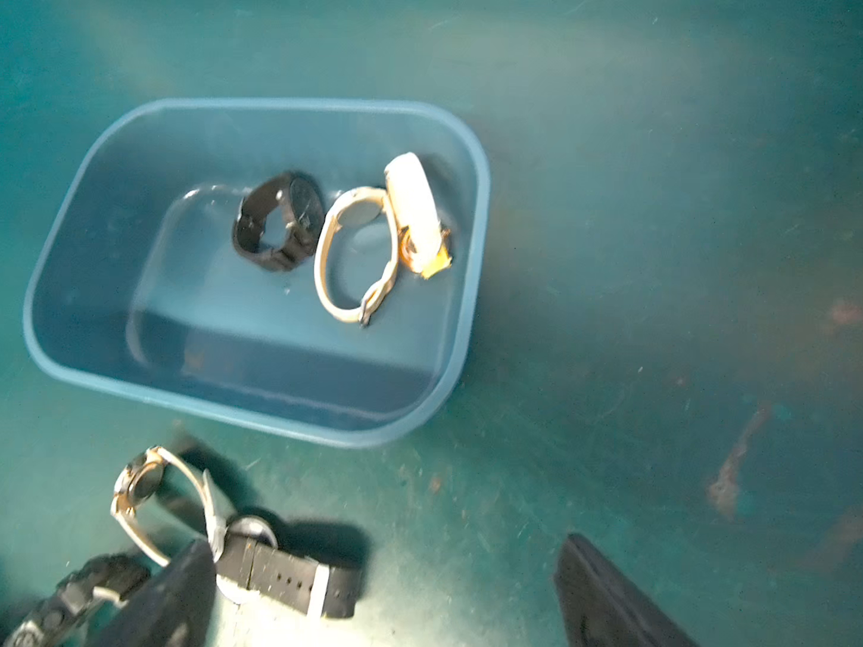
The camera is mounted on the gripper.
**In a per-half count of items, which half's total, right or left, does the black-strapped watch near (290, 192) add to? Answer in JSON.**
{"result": "left"}

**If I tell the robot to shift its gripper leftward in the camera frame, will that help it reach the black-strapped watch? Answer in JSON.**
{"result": "yes"}

